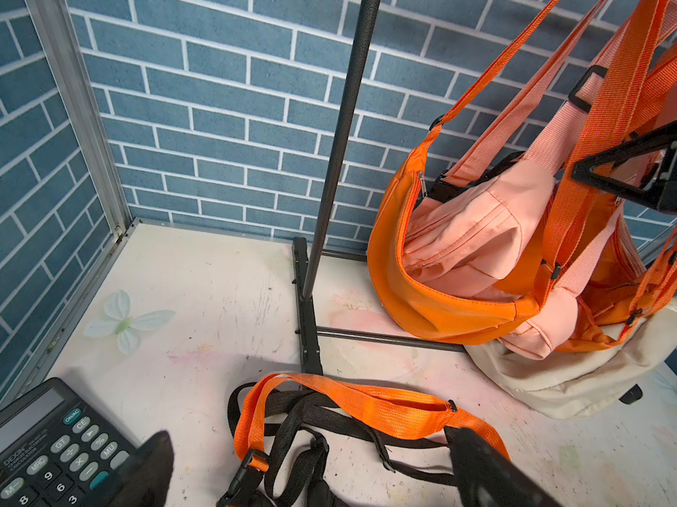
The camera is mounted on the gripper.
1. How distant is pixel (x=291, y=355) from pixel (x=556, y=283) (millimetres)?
~342 millimetres
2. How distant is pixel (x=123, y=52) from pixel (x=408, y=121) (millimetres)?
~453 millimetres
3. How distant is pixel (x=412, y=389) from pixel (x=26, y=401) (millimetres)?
~482 millimetres
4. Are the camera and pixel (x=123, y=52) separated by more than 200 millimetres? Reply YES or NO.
YES
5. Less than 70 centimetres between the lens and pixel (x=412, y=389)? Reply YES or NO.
YES
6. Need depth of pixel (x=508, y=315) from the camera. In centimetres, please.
~32.5 centimetres
